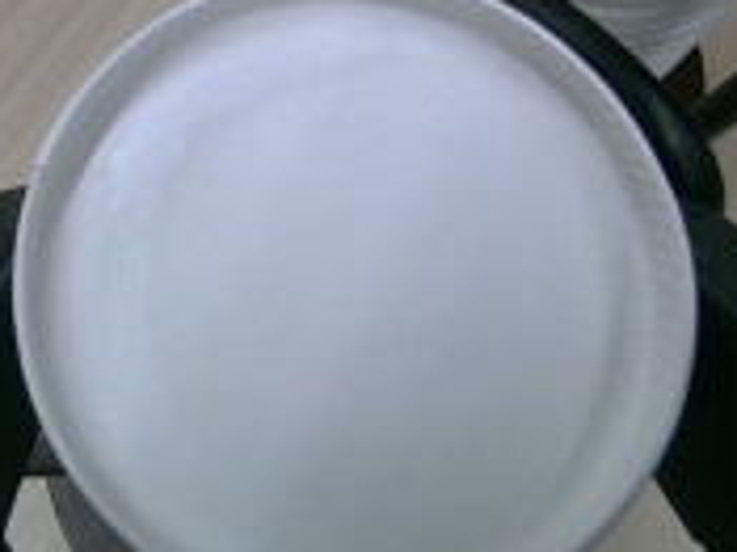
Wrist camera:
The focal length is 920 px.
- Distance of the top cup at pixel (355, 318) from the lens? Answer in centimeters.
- approximately 6.7 cm
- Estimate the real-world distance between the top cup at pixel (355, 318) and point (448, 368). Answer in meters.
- approximately 0.007 m
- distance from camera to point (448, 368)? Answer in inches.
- approximately 2.7 in
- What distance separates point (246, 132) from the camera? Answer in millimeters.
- approximately 69 mm
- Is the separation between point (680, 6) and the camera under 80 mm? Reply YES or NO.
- NO
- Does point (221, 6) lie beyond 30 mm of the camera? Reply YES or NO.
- YES
